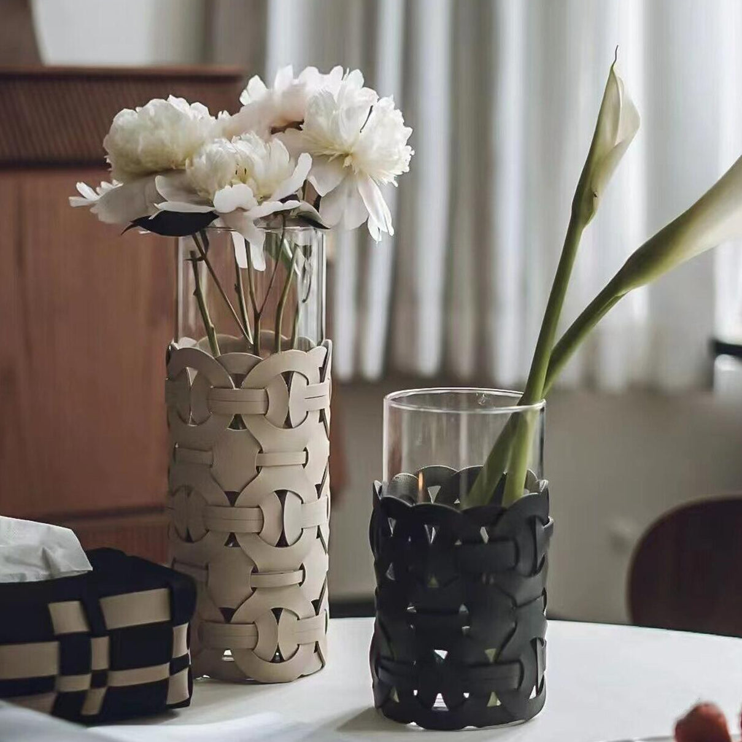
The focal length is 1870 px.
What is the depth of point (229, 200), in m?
1.143
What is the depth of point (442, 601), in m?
1.137
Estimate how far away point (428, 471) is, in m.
1.169
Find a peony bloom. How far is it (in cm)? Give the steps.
Pixel: (354, 153)
Edge pixels: (345, 75), (375, 239)
Size in pixels = sqrt((375 - 345)^2 + (239 - 75)^2) = 167 px
True size ≈ 10.5 cm
Depth = focal length * true size / size in pixels = 1870 * 10.5 / 167 = 117.6 cm
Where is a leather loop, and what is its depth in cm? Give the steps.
Pixel: (237, 401)
Edge pixels: (206, 399), (267, 402)
Size in pixels = sqrt((267 - 206)^2 + (402 - 399)^2) = 61 px
True size ≈ 3.9 cm
Depth = focal length * true size / size in pixels = 1870 * 3.9 / 61 = 119.6 cm
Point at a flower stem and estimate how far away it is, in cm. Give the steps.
Pixel: (533, 393)
Edge pixels: (486, 501), (577, 210)
Size in pixels = sqrt((577 - 486)^2 + (501 - 210)^2) = 305 px
True size ≈ 19.0 cm
Depth = focal length * true size / size in pixels = 1870 * 19.0 / 305 = 116.5 cm
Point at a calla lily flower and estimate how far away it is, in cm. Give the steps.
Pixel: (606, 145)
Edge pixels: (582, 223), (615, 61)
Size in pixels = sqrt((615 - 582)^2 + (223 - 61)^2) = 165 px
True size ≈ 10.1 cm
Depth = focal length * true size / size in pixels = 1870 * 10.1 / 165 = 114.5 cm
